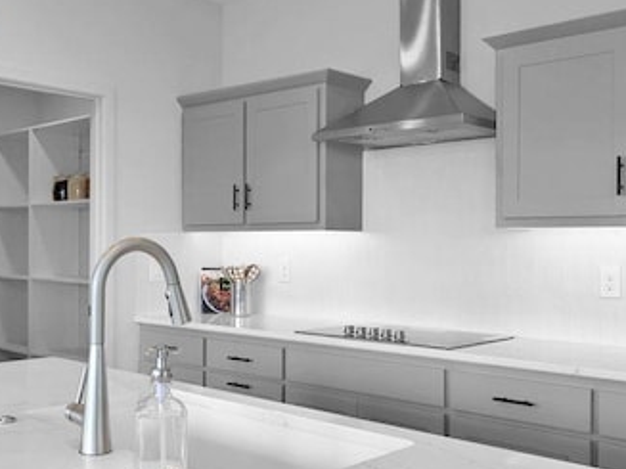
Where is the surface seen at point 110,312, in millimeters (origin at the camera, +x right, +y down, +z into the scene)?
(-1078, 415, 4152)

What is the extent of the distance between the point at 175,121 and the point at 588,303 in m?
2.40

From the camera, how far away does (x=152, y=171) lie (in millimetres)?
4315

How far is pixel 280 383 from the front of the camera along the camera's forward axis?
140 inches

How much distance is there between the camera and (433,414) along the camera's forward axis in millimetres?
3062

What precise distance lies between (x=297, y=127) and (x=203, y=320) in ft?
3.65

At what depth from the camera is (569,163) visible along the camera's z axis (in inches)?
119

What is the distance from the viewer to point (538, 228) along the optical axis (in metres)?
3.38

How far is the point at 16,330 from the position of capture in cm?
520

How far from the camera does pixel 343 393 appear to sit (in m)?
3.33

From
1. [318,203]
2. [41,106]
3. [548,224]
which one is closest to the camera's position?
[548,224]

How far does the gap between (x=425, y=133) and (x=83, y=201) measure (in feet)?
6.65

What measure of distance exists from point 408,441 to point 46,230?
386 cm

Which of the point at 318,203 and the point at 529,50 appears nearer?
the point at 529,50

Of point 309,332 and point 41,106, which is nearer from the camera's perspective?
point 309,332

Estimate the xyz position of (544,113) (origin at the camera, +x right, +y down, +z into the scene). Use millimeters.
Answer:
(890, -468, 3100)

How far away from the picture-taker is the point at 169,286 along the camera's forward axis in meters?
1.45

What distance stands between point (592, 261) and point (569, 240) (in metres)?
0.13

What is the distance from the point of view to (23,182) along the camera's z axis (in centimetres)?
514

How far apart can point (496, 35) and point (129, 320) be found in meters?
2.35

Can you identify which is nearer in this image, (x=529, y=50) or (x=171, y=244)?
(x=529, y=50)

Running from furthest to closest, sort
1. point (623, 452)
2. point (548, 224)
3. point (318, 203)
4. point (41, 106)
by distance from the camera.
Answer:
point (41, 106)
point (318, 203)
point (548, 224)
point (623, 452)

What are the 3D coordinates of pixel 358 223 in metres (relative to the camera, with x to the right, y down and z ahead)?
(0.23, -0.06, 4.02)
